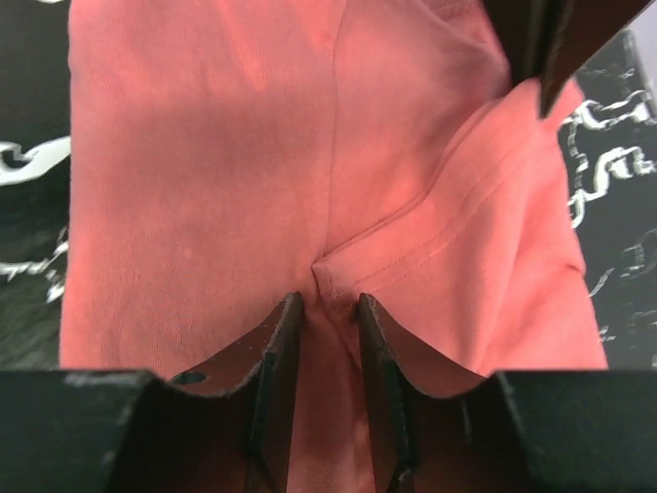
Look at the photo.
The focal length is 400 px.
Question: How far does the point at <118, 449> lie from the point of view of this shot, in inches? Answer in JSON.
Answer: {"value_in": 1.2}

Question: How far does the camera sit from the point at <264, 428>, in inches? Answer in JSON.
Answer: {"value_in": 2.9}

Question: Which of the point at <475, 86> and the point at <49, 21> is at the greater distance from the camera? Answer in JSON.
Answer: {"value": "point at <475, 86>"}

Question: I want to know how far the point at <241, 154> is from the camera. Use inches. Answer in JSON.
Answer: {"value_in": 5.5}

Question: distance from camera to the point at <111, 187>, in inches? Answer in JSON.
Answer: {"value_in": 4.8}

Question: depth of the point at <260, 306>
Use inches. Answer in JSON.
Answer: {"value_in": 5.4}

